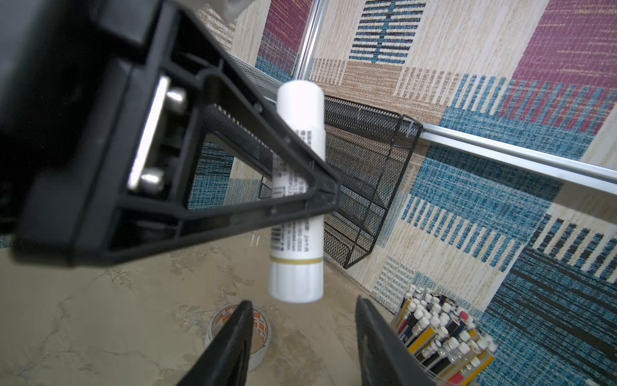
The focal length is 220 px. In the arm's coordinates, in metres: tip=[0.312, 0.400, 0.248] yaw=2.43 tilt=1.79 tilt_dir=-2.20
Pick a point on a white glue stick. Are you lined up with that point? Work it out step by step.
White glue stick: at (296, 277)
Where the gripper would land if lowered vertically: (302, 314)
Gap right in the image ~ -0.008 m
Gap up in the image ~ 0.000 m
Image right, in the arm's axes = (cos(yaw), sin(yaw)) = (cos(2.43), sin(2.43)) = (-0.757, 0.653)
Image up, in the arm's axes = (-sin(yaw), cos(yaw)) = (-0.653, -0.757)
Move = gap right * image right + gap up * image up = -0.008 * (-0.757, 0.653) + 0.000 * (-0.653, -0.757) = (0.006, -0.005) m
New position = tip + move = (0.312, 0.400) + (0.006, -0.005) = (0.318, 0.395) m
Length of the move = sqrt(0.006**2 + (-0.005)**2) = 0.008 m
Lined up (within 0.02 m)? 0.008 < 0.02, so yes
